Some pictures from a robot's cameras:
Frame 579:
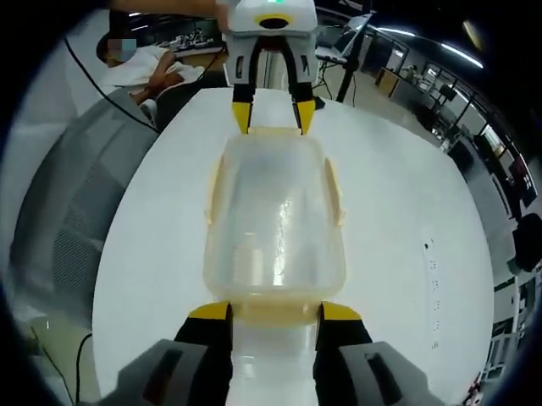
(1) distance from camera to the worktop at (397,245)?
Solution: ~25.0 centimeters
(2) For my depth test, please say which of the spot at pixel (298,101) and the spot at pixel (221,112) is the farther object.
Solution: The spot at pixel (221,112)
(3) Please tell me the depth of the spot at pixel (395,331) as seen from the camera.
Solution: ~18.0 centimeters
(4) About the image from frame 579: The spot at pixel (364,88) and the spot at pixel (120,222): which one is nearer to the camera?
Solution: The spot at pixel (120,222)
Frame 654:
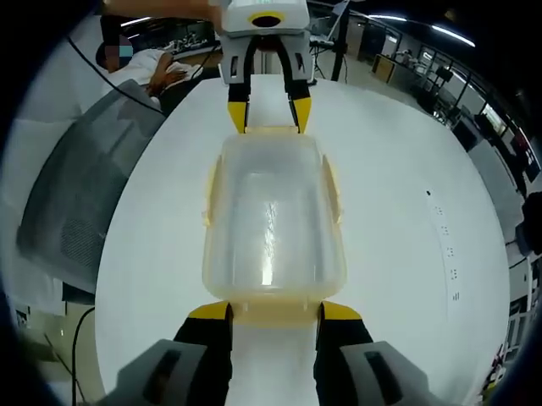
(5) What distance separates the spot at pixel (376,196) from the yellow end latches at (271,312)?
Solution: ~23.1 centimeters
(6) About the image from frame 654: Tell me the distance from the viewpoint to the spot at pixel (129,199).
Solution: ~23.4 centimeters
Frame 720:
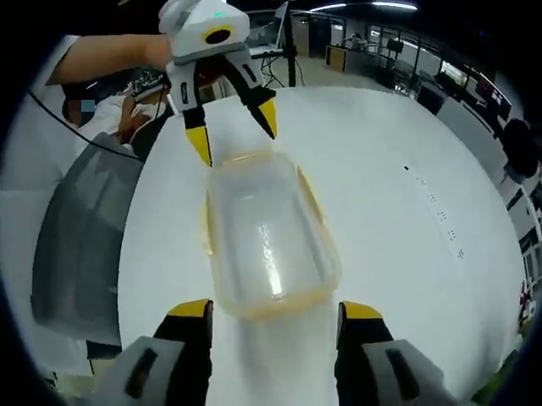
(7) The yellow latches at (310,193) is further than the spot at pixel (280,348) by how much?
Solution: ~10.6 centimeters
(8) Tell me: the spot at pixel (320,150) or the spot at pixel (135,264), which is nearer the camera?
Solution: The spot at pixel (135,264)
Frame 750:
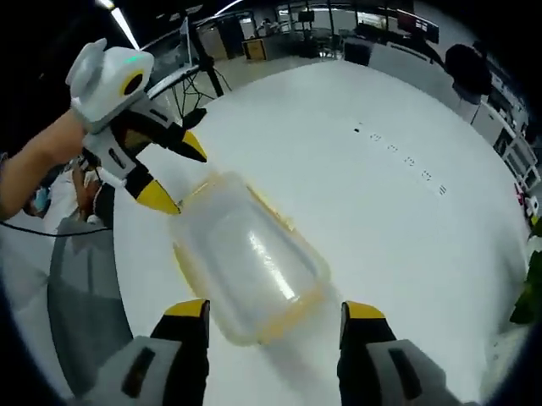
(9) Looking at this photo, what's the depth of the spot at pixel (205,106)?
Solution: ~51.4 centimeters
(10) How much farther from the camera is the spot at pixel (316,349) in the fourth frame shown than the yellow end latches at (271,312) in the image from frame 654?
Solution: 4.9 centimeters
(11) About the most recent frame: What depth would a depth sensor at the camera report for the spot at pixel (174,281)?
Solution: ~23.1 centimeters
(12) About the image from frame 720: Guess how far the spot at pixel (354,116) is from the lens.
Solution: ~40.0 centimeters
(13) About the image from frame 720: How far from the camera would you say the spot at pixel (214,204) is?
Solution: ~27.2 centimeters
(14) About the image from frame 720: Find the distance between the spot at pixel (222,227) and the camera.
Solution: ~25.0 centimeters
